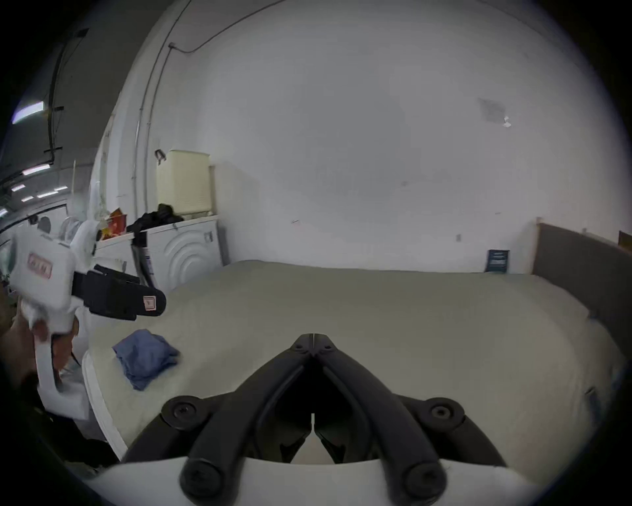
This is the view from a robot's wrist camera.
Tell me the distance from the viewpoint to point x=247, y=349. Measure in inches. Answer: 17.5 inches
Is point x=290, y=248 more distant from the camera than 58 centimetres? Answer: yes
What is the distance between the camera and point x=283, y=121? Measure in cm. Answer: 102.7 centimetres
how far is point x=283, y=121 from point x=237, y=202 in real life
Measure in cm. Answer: 67.2 centimetres
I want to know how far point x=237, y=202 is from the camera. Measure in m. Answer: 1.296 metres
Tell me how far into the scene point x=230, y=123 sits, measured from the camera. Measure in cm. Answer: 115.2 centimetres
